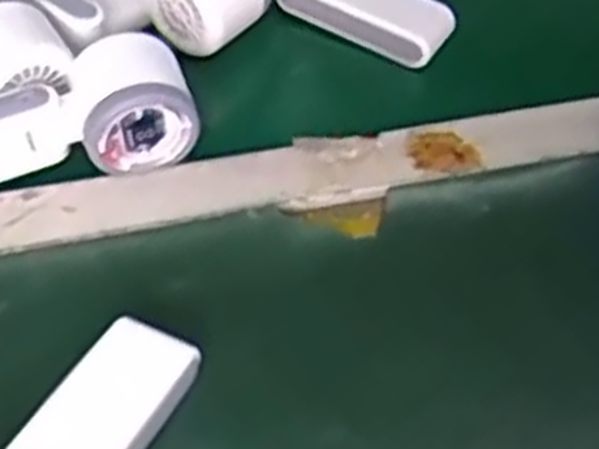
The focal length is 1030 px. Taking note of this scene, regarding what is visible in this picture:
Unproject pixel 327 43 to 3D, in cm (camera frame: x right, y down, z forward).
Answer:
(1.7, -11.0, 62.7)

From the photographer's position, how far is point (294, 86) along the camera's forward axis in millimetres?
646

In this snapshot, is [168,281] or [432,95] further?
[432,95]

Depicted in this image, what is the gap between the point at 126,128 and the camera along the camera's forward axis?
52.2 centimetres

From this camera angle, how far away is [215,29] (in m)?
0.580

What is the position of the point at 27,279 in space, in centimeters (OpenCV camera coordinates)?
(-12.8, 2.6, 48.3)

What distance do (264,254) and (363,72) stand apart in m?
0.179

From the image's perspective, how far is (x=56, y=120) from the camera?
0.523 m

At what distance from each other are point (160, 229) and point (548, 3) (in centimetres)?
63.9

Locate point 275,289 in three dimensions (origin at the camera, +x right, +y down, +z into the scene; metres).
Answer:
(-0.011, 0.031, 0.487)

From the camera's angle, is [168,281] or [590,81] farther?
[590,81]

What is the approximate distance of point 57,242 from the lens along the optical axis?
0.499 metres

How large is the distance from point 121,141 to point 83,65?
0.150ft

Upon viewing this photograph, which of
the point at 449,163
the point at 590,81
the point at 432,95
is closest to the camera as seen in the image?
the point at 449,163

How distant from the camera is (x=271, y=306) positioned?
482 millimetres

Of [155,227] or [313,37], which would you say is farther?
[313,37]

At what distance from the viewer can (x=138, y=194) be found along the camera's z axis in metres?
0.519

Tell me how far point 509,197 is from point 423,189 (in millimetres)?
44

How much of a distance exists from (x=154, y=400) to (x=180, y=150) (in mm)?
157

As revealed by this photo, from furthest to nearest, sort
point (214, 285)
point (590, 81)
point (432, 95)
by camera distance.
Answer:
point (590, 81) → point (432, 95) → point (214, 285)

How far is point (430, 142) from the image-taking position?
0.558 metres

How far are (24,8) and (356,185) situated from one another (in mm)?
203

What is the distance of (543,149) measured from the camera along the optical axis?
0.567 metres
